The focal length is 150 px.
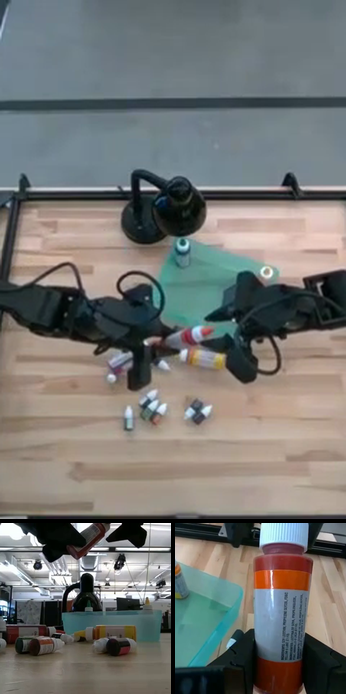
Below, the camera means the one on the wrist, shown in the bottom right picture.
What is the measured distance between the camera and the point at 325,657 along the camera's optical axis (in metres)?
0.068

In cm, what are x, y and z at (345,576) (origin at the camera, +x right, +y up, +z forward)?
(26.3, 9.8, 47.1)

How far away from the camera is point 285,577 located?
0.074 metres

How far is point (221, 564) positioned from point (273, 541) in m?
0.393

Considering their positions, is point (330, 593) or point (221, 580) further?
point (330, 593)

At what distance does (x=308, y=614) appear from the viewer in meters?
0.362

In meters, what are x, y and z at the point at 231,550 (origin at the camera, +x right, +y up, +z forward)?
(-0.091, 0.182, 0.488)

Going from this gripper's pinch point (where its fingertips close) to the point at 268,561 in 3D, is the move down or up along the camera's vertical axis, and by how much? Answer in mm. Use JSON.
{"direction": "up", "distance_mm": 44}

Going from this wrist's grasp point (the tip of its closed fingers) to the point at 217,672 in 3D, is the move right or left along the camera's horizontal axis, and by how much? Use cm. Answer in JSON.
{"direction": "left", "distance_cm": 2.2}

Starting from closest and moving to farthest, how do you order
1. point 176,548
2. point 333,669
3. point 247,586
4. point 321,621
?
point 333,669 < point 321,621 < point 247,586 < point 176,548

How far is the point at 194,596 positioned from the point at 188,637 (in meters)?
0.105

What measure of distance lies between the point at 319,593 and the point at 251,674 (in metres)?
0.372

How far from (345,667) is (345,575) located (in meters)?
0.494

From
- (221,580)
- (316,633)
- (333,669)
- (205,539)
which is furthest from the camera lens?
(205,539)

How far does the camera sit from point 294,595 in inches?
2.96

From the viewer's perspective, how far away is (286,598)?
2.95 inches

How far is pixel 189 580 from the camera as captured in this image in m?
0.348

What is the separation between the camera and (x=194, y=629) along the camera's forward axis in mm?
306

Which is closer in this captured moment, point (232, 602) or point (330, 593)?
point (232, 602)

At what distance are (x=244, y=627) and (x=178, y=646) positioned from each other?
12.6 centimetres

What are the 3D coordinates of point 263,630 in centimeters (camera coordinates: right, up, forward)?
(0.2, -1.1, 8.0)

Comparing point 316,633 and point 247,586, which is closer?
point 316,633

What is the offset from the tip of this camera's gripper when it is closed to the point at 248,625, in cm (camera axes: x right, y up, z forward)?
(-3.8, -1.6, 21.5)

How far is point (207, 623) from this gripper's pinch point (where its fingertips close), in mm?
241

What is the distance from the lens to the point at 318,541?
0.538 meters

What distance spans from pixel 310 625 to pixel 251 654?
288 mm

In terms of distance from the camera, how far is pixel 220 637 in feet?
0.945
